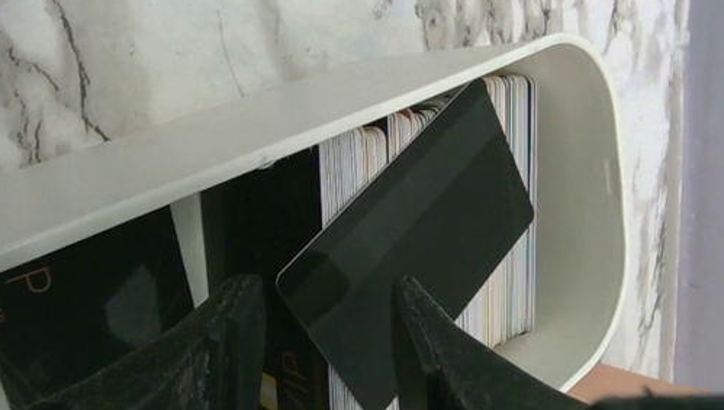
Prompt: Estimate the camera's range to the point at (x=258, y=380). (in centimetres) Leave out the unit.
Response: 13.8

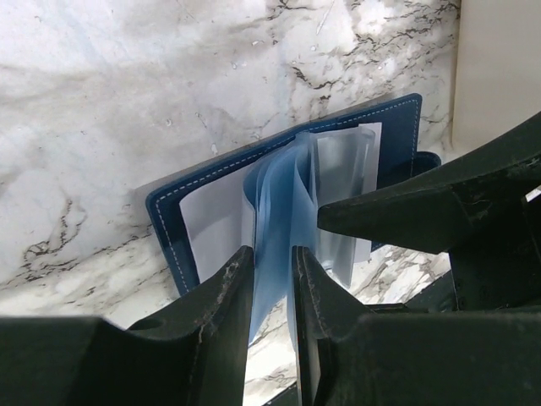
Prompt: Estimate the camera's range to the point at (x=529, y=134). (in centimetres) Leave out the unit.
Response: 13.3

